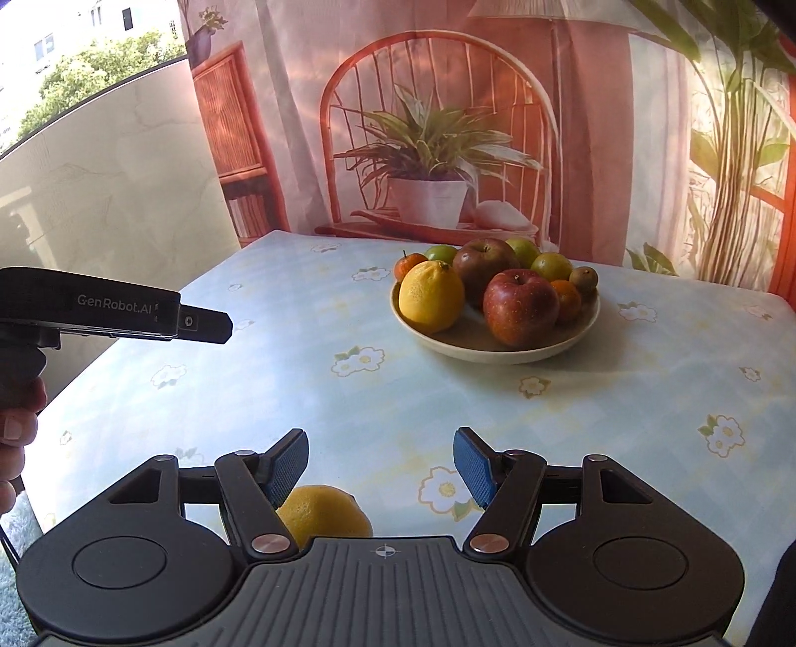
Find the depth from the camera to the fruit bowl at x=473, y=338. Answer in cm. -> Its depth is about 30.8 centimetres.
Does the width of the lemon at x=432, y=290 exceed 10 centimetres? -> No
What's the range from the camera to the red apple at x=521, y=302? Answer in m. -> About 0.250 metres from the camera.
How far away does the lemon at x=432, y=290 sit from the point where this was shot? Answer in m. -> Roughly 0.286 metres from the viewpoint.
